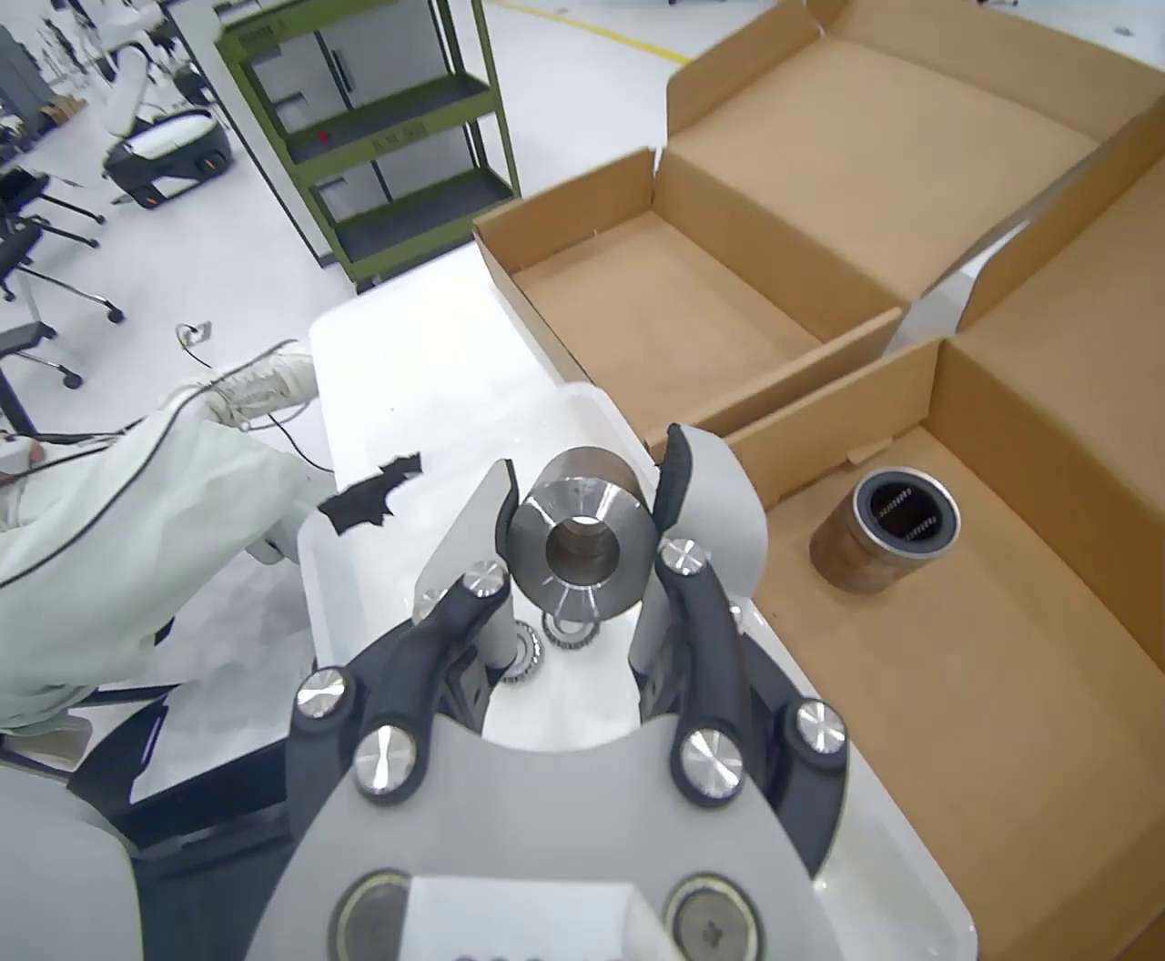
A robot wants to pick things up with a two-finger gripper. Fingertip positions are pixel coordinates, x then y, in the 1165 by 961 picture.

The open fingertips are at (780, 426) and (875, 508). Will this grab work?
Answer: No

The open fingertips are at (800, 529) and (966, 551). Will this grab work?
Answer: Yes

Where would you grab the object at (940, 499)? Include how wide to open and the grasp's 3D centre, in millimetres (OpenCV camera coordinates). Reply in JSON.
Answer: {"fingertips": [[828, 487], [937, 584]], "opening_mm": 74, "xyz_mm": [176, 42, 236]}

